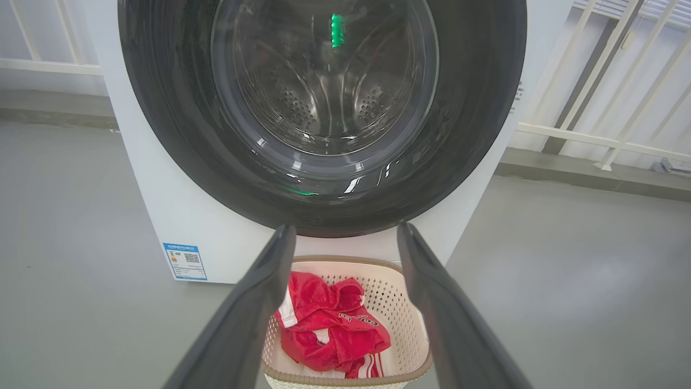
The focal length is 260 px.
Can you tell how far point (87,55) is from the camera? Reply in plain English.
Approximately 1111 millimetres.

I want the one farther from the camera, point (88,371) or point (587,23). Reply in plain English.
Point (587,23) is further away.

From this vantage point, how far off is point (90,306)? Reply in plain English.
I'd say 549 millimetres.

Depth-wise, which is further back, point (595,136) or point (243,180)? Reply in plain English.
Point (595,136) sits farther back.

